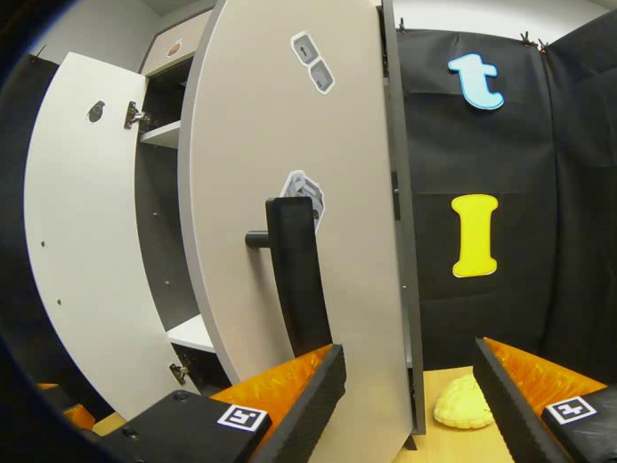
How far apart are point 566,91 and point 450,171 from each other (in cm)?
59.6

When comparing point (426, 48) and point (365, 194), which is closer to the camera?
point (365, 194)

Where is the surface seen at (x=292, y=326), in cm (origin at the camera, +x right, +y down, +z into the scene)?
(-1.1, 5.6, 14.3)

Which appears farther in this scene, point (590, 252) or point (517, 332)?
point (517, 332)

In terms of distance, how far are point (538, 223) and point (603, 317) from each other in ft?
1.499

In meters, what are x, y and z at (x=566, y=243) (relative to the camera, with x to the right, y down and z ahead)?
(0.867, 0.062, 0.677)

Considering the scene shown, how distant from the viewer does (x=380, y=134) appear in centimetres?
28.9

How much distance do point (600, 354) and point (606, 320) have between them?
5.90 inches

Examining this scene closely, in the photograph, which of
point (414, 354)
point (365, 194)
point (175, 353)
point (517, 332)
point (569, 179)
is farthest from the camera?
point (517, 332)

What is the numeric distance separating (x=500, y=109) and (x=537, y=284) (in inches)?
29.77

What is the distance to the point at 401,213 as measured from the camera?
309mm

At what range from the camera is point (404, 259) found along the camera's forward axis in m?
0.318

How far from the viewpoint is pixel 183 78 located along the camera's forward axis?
0.505 metres

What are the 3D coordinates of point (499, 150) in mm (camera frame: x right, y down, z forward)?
(619, -315, 755)

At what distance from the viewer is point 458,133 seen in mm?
781

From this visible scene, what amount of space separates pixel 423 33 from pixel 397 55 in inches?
32.62

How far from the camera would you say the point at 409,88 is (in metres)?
0.803

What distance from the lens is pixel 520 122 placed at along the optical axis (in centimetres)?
72.4

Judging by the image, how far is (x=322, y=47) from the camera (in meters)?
0.197

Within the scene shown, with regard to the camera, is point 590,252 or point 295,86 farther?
point 590,252

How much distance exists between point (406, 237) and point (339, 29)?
270 mm

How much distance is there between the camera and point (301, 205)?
14.3 cm

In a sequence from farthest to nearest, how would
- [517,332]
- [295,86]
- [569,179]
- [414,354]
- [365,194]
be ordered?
[517,332] → [569,179] → [414,354] → [365,194] → [295,86]
